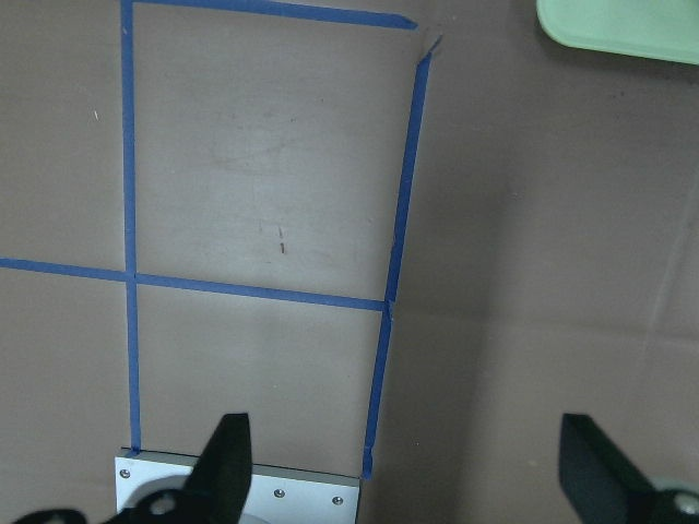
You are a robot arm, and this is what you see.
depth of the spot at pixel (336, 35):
401 mm
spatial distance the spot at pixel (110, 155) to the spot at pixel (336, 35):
218 mm
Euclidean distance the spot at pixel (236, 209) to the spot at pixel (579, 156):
295 mm
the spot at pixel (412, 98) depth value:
413 mm
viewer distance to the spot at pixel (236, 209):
444 mm
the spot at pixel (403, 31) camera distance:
398 mm
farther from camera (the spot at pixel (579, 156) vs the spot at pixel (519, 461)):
the spot at pixel (519, 461)
